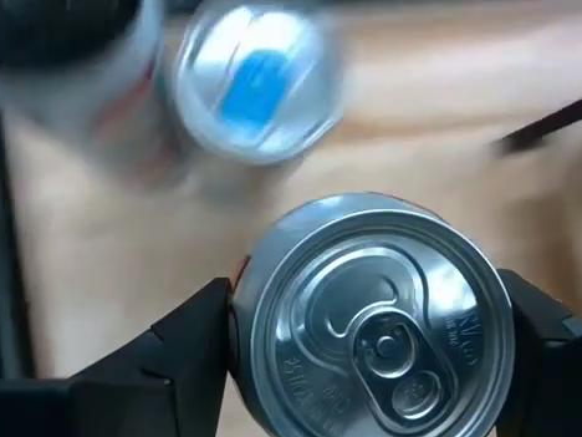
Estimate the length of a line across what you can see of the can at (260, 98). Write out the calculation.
Real size: about 5.4 cm
Edges: (172, 98), (341, 98)
Size in pixels = 341 - 172 = 169 px
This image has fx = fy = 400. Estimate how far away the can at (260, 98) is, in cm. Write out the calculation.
Distance = focal length * real size / size in pixels = 400 * 5.4 / 169 = 12.8 cm
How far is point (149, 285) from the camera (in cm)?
24.3
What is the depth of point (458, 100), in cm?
29.1
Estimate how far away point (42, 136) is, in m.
0.243
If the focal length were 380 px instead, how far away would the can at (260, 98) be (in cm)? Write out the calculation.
Distance = focal length * real size / size in pixels = 380 * 5.4 / 169 = 12.1 cm
